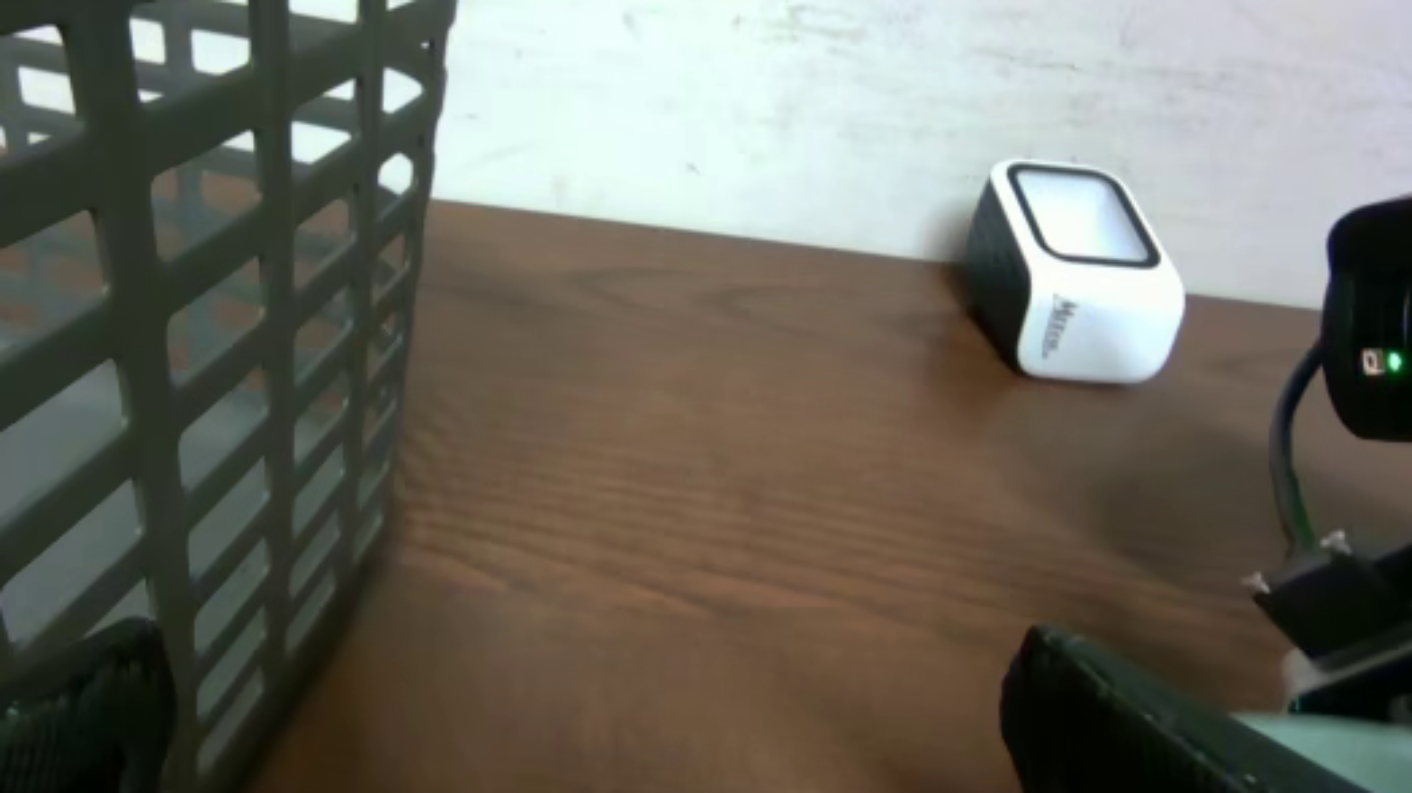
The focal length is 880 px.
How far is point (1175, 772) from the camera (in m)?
0.069
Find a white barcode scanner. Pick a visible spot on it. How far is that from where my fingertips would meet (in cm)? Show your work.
Where the fingertips would meet: at (572, 670), depth: about 9.5 cm
White barcode scanner: at (1073, 276), depth: about 45.6 cm
Forward = object depth - fingertip depth = 45.6 - 9.5 = 36.1 cm
Right of the fingertips: about 25.8 cm
Down from the fingertips: about -7.8 cm
Straight-line distance = sqrt(forward^2 + right^2 + down^2) = sqrt(36.1^2 + 25.8^2 + (-7.8)^2) = 45.1 cm
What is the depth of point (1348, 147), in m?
0.542
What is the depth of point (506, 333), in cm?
47.4
